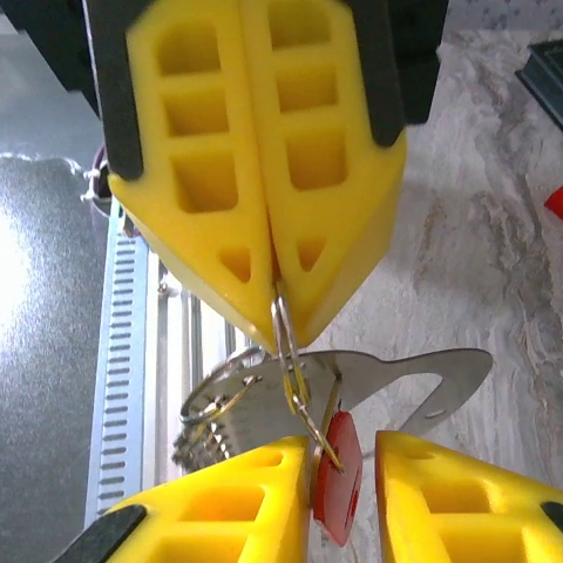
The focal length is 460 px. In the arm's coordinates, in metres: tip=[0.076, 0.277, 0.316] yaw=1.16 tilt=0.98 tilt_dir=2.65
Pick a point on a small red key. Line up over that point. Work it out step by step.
Small red key: pixel (339, 493)
Spot straight below the gripper: (342, 459)
Gap right in the image: about 0.001 m
Gap up in the image: about -0.006 m
Image right, in the arm's axes = (cos(yaw), sin(yaw)) = (cos(1.16), sin(1.16)) = (0.399, 0.917)
Image up, in the arm's axes = (-sin(yaw), cos(yaw)) = (-0.917, 0.399)
Move = gap right * image right + gap up * image up = 0.001 * (0.399, 0.917) + (-0.006) * (-0.917, 0.399) = (0.006, -0.001) m
New position = tip + move = (0.076, 0.277) + (0.006, -0.001) = (0.082, 0.276) m
Distance to move = sqrt(0.006^2 + (-0.001)^2) = 0.006 m
Lined up to begin with (within 0.02 m)? 0.006 < 0.02, so yes
